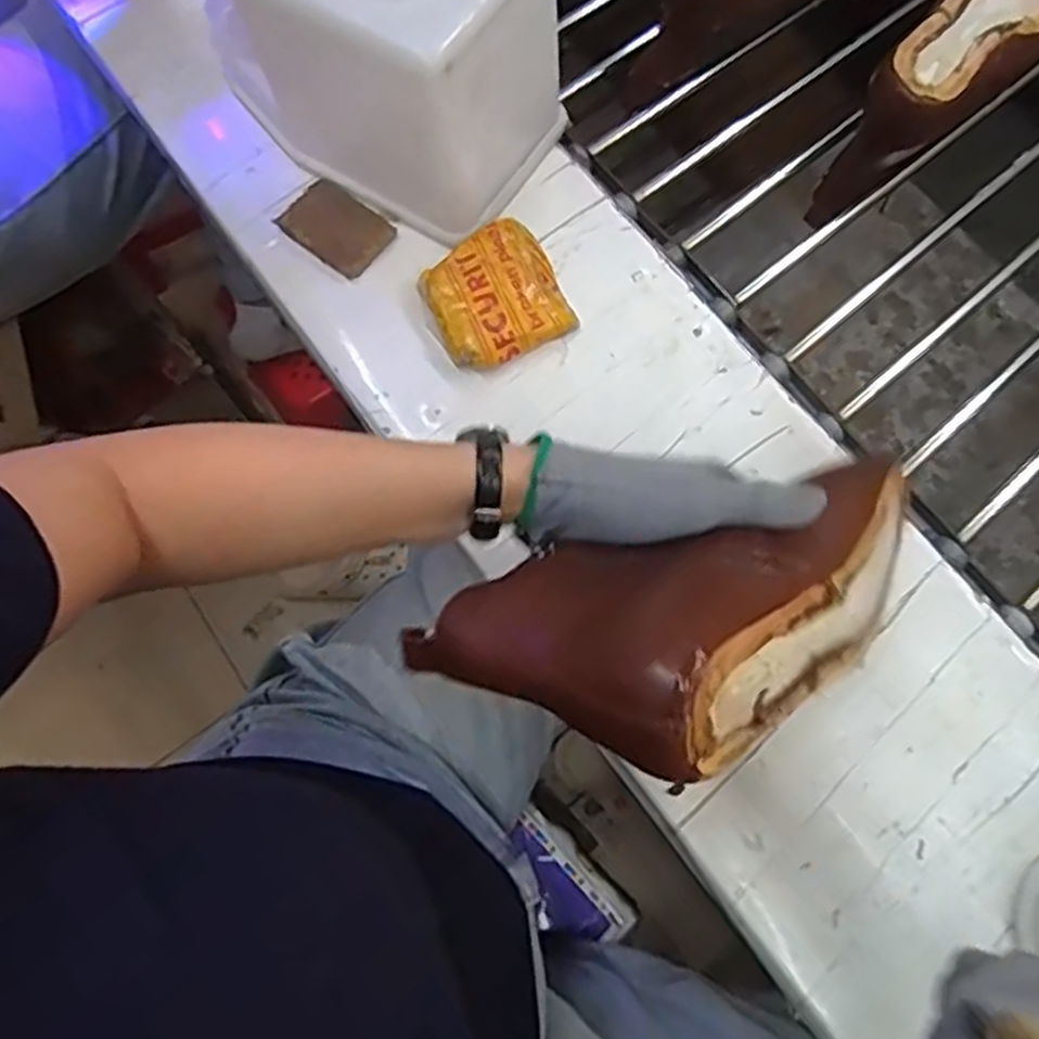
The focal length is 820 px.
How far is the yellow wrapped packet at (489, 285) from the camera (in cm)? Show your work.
Endpoints: (465, 239), (522, 357)
Real span ≈ 8.9 cm
Apparent span = √((522 − 465)² + (357 − 239)²) = 131 px
Depth = focal length × real span ÷ apparent span = 820 × 8.9 ÷ 131 = 55.7 cm
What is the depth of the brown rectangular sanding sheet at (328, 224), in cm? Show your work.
Endpoints: (295, 198), (378, 258)
Real span ≈ 7.1 cm
Apparent span = √((378 − 295)² + (258 − 198)²) = 102 px
Depth = focal length × real span ÷ apparent span = 820 × 7.1 ÷ 102 = 57.1 cm
